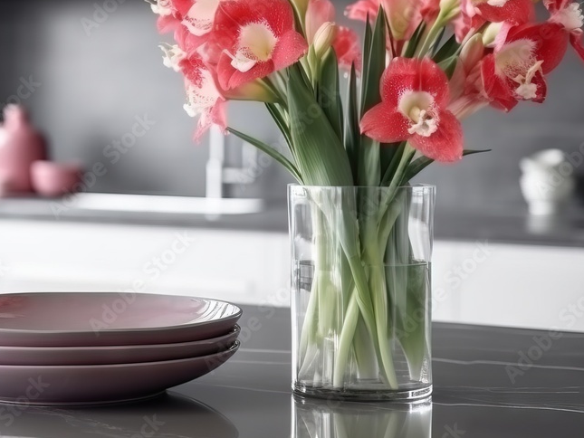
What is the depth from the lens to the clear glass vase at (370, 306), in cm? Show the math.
Edges: (360, 187), (360, 399)
Actual size parallel to the image plane ~ 17.9 cm
Size in the image = 399 - 187 = 212 px
Focal length ~ 1000 px
Depth = focal length * actual size / size in the image = 1000 * 17.9 / 212 = 84.4 cm
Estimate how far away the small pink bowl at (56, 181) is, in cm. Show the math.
Edges: (30, 174), (84, 174)
Actual size parallel to the image plane ~ 17.6 cm
Size in the image = 84 - 30 = 54 px
Depth = focal length * actual size / size in the image = 1000 * 17.6 / 54 = 325.9 cm
